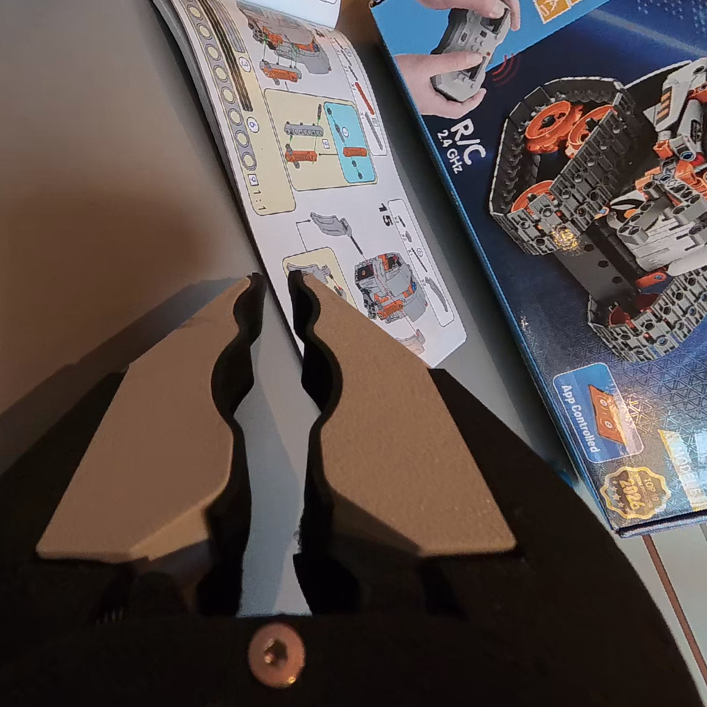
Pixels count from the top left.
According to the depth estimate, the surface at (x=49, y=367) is 11 cm from the camera.
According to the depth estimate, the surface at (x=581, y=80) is 24 cm from the camera.
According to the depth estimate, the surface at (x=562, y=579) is 7 cm from the camera.
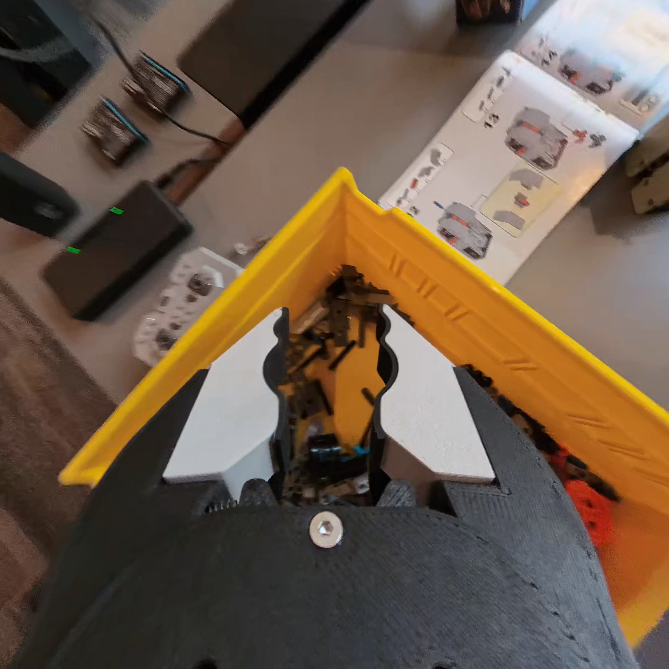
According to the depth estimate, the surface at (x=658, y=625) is 20 cm from the camera.
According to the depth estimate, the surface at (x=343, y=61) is 27 cm from the camera.
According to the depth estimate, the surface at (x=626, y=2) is 24 cm from the camera.
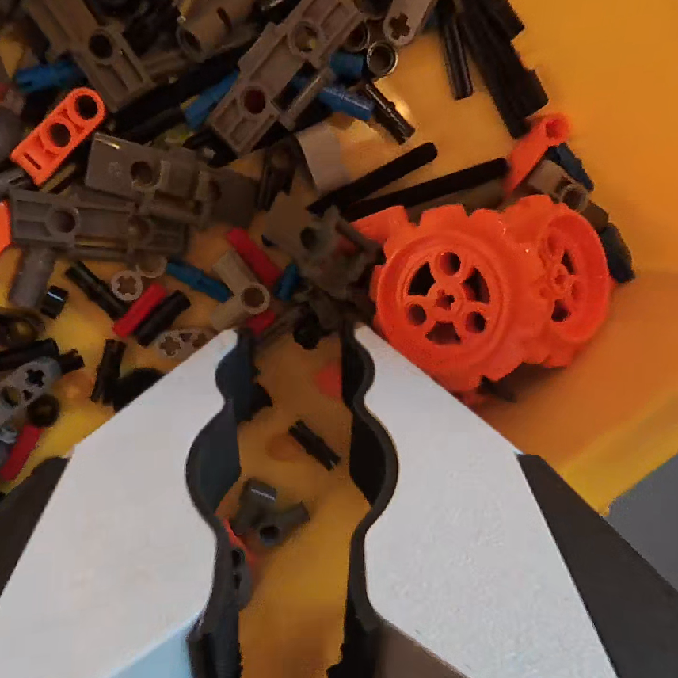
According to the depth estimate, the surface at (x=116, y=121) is 14 cm from the camera.
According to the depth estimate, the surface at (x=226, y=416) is 10 cm from the camera.
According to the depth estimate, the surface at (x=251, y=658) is 15 cm from the camera.
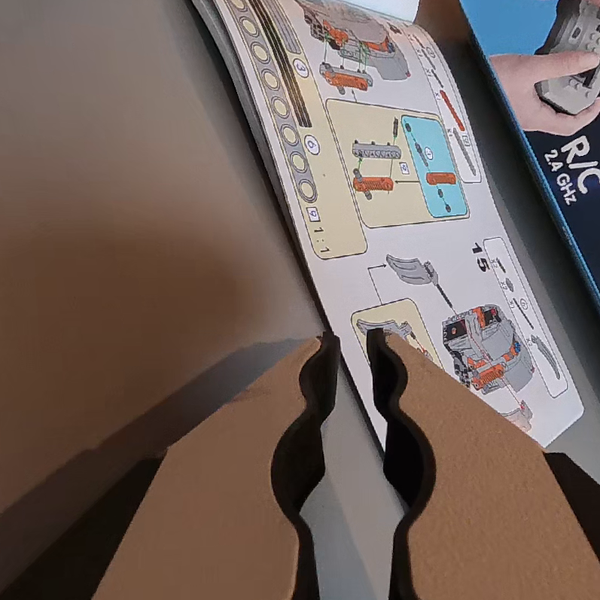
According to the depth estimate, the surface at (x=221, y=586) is 7 cm from the camera.
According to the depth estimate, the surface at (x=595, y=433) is 25 cm from the camera.
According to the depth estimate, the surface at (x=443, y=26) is 31 cm from the camera.
